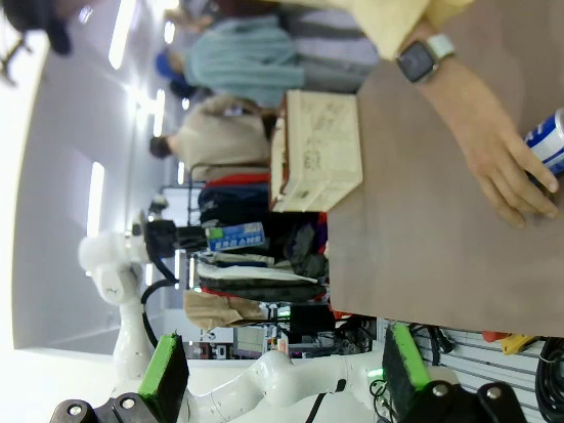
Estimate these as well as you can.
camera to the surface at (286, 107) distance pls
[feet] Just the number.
3.1
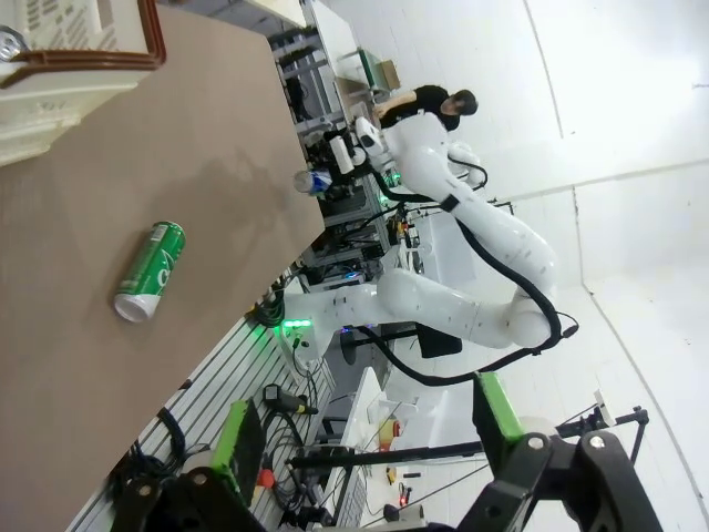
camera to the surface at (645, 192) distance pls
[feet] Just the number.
11.6
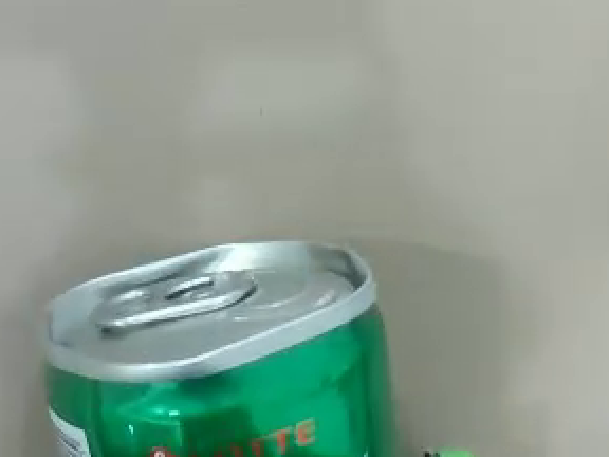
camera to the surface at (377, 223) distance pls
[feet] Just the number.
0.5
